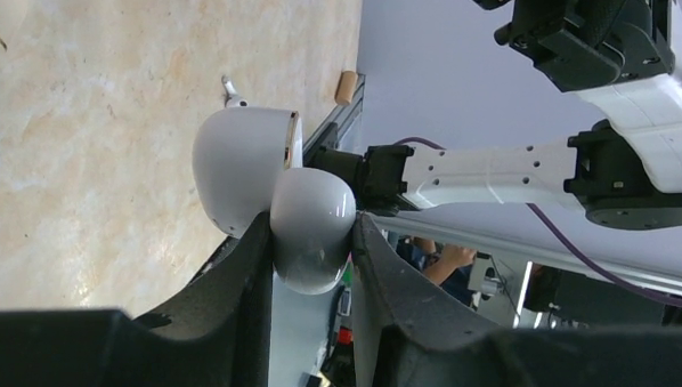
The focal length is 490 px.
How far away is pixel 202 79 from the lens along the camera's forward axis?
34.6 centimetres

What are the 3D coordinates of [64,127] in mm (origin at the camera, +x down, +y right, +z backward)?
(-32, -134, -228)

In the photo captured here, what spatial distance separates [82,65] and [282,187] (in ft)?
0.533

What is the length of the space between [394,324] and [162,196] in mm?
284

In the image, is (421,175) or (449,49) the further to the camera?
(449,49)

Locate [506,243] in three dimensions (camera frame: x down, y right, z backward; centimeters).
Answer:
(9.5, 31.8, -97.5)

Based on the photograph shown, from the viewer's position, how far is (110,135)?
262mm

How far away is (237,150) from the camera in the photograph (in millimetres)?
136

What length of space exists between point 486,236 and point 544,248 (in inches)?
4.28

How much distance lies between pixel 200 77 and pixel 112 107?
0.094 metres

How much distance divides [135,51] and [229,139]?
167 millimetres

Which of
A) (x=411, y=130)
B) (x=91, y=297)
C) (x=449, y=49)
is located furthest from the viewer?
(x=411, y=130)

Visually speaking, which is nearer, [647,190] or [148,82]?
[148,82]

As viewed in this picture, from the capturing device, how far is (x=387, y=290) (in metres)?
0.094

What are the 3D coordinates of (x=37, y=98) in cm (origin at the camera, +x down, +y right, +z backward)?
(-4.2, -13.5, -20.8)

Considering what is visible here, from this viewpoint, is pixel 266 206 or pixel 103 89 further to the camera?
pixel 103 89

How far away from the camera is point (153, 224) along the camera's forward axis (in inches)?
12.75

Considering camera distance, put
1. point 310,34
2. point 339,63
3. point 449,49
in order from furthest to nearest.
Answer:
point 449,49 > point 339,63 > point 310,34

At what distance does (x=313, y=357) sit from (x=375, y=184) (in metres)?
0.494

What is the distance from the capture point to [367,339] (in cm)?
10.3

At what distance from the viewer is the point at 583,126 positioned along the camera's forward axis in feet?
2.842

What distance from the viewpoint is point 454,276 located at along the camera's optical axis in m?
1.748

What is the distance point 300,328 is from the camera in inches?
31.51
